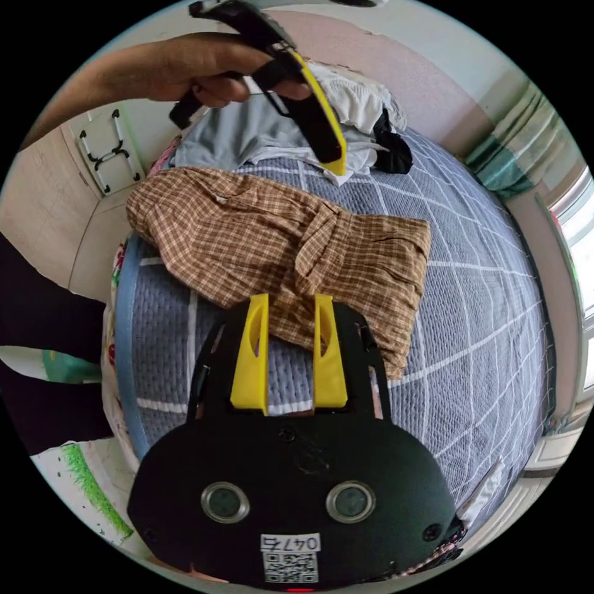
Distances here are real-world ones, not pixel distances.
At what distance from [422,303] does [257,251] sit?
28.5cm

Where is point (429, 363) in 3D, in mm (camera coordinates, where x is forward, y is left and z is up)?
(240, -226, -114)

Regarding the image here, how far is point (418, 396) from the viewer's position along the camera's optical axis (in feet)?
0.719

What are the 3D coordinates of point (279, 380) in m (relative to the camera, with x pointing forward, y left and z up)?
(0.201, 0.022, -0.101)

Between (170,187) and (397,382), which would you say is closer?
(170,187)

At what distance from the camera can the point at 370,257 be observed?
22.7 centimetres

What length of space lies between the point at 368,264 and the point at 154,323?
11.82 inches

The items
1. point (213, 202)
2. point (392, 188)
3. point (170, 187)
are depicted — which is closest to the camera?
point (170, 187)

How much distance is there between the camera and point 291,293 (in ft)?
0.683

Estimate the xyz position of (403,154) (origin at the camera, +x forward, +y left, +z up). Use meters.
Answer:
(0.326, -0.278, 0.374)

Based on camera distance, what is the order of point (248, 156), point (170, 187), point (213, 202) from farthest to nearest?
point (248, 156), point (213, 202), point (170, 187)

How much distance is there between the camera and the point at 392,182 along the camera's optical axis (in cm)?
35.3

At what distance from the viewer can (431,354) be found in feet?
0.804

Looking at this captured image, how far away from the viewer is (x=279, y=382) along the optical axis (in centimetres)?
20.0

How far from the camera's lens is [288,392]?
0.651ft

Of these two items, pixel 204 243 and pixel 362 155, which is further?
pixel 362 155

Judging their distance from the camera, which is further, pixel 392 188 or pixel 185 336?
pixel 392 188

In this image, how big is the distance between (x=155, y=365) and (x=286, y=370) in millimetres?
174

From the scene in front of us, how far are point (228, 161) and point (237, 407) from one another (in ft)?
1.316

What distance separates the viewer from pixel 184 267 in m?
0.189

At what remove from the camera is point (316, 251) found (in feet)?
0.765

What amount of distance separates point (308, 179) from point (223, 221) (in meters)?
0.195

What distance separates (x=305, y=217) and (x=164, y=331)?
25.3 centimetres
